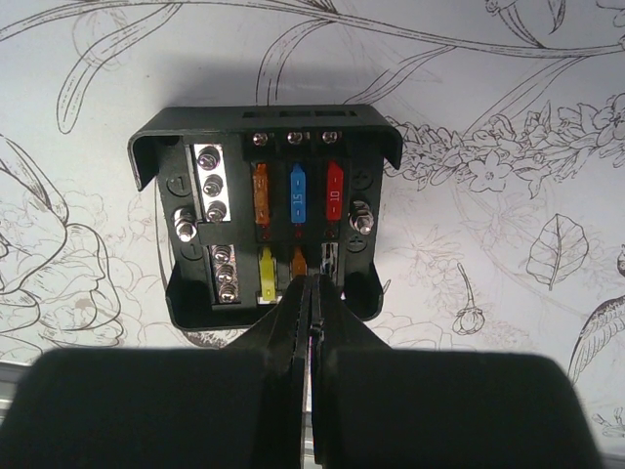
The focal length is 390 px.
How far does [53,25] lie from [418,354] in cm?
15.7

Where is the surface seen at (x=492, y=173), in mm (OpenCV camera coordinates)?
(80, -29, 172)

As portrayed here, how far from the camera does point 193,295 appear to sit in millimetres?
165

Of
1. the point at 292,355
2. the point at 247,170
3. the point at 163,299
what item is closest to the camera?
the point at 292,355

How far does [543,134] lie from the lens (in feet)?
0.541

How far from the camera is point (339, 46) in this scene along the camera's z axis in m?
0.139

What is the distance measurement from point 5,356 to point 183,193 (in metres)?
0.150

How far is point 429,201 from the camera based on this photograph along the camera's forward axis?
6.97 inches

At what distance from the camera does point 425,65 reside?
0.146 metres

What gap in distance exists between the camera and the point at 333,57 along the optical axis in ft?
0.462

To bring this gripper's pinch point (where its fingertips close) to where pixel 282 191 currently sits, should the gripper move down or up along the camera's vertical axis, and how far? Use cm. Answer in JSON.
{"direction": "up", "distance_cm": 3.5}

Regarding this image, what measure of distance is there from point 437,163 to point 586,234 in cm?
9.6

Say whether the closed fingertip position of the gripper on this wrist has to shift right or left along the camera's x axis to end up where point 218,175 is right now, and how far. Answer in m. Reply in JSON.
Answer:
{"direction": "left", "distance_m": 0.029}

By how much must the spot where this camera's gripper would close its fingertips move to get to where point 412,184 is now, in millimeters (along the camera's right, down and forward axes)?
(49, -41, 22)

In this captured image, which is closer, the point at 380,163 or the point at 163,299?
the point at 380,163

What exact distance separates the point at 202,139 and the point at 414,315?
0.148 m

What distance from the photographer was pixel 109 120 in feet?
0.476

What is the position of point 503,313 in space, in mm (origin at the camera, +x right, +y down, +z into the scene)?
(108, 44, 220)

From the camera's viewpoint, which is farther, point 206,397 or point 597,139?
point 597,139

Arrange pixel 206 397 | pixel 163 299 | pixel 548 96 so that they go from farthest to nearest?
pixel 163 299, pixel 548 96, pixel 206 397

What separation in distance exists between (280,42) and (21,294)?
0.168m

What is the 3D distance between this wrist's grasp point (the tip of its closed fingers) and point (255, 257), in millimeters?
21

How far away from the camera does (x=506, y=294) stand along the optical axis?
21.3 cm

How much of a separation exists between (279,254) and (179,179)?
4.8 centimetres

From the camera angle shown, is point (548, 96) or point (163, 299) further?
point (163, 299)

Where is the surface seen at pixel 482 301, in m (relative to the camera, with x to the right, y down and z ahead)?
(0.094, 0.036, 0.214)

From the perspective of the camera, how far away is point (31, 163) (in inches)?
5.93
